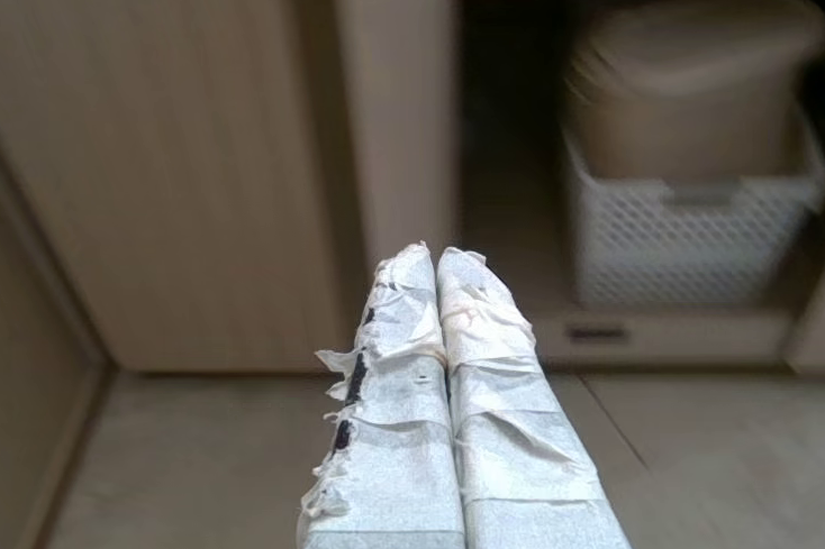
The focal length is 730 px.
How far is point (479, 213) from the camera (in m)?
1.08
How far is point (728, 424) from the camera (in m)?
0.90
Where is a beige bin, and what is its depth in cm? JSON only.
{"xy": [683, 72], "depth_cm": 71.4}
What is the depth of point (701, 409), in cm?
91.6
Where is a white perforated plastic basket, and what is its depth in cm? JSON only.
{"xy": [679, 244], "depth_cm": 84.5}
